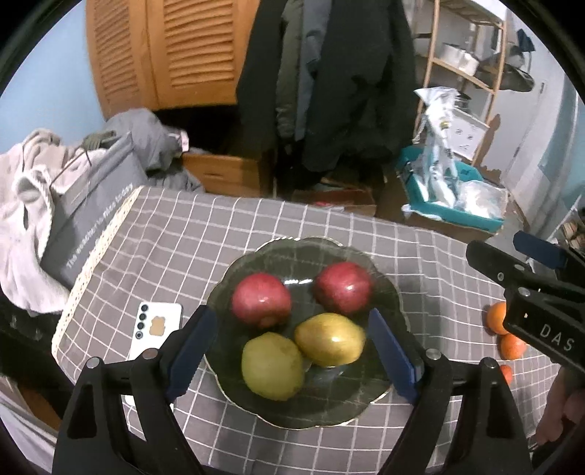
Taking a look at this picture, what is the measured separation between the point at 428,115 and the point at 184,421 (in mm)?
702

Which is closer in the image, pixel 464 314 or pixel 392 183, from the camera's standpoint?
pixel 464 314

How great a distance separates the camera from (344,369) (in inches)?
9.73

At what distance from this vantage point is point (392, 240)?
34.9cm

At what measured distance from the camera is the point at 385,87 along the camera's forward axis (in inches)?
16.85

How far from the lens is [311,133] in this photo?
1.564 feet

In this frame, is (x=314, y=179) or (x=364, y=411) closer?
(x=364, y=411)

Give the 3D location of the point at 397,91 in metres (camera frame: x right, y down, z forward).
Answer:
(0.264, -0.382, 0.410)

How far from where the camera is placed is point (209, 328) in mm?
96

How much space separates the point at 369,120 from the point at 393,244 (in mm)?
388

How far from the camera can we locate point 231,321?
0.845 ft

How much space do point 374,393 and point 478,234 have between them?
58.9 centimetres

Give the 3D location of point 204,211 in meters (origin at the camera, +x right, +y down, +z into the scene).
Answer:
(-0.154, -0.063, 0.372)

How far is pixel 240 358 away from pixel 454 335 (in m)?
0.310

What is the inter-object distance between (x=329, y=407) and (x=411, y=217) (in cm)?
47.3

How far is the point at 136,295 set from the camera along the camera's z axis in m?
0.283

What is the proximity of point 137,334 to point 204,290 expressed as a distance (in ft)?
0.410

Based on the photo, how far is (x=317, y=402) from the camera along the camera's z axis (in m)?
0.222

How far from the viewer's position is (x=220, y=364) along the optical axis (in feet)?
0.711

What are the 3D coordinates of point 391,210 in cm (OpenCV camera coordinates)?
(29.5, -10.6, 60.6)

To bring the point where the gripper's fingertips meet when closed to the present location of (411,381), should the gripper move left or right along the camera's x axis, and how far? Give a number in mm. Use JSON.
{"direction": "right", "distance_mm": 41}

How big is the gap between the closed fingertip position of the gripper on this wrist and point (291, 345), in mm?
119

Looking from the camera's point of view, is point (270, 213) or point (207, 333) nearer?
point (207, 333)

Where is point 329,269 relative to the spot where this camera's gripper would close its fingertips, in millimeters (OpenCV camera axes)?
(46, -7, 136)

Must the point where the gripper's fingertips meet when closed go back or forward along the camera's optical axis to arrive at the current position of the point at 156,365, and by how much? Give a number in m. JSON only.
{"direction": "back", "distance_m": 0.070}

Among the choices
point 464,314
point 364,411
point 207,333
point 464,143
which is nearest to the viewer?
point 207,333

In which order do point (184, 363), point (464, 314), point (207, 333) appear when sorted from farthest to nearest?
point (464, 314) → point (207, 333) → point (184, 363)
